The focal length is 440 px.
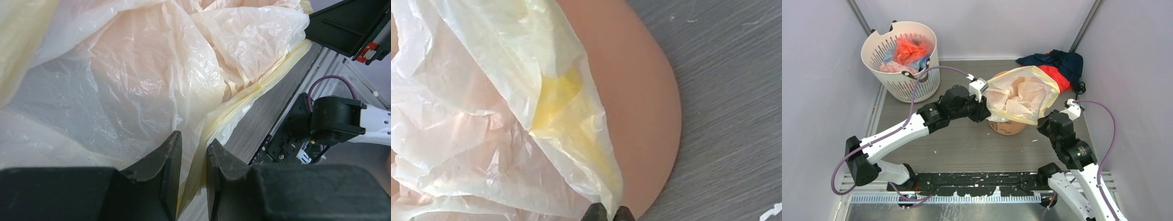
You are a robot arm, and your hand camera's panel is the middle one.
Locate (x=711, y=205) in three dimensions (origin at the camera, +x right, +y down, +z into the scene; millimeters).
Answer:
(97, 73, 330)

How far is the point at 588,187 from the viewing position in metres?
0.138

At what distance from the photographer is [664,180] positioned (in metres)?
0.335

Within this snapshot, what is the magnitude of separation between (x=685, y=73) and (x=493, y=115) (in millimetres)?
220

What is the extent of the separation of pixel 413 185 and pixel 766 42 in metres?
0.274

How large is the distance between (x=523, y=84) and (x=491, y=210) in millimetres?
60

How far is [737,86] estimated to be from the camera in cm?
34.0

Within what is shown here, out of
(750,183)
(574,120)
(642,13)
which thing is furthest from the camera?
(642,13)

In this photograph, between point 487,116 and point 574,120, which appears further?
point 487,116

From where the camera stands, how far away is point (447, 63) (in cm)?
17.7

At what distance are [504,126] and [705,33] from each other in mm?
235

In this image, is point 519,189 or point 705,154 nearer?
point 519,189

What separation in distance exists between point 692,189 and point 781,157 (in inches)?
2.82

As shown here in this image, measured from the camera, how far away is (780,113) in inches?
12.59

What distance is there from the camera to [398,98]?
7.20 inches

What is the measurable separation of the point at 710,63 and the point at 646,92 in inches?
3.32

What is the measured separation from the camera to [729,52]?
349 mm

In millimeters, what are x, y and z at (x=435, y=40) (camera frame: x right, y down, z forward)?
(-56, -26, 173)

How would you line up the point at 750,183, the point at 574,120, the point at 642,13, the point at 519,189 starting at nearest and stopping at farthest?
the point at 574,120, the point at 519,189, the point at 750,183, the point at 642,13

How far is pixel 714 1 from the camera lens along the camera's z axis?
364mm

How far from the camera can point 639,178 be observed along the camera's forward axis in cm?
30.5

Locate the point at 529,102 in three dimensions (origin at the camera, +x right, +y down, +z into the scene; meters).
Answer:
(-0.018, -0.002, 0.143)
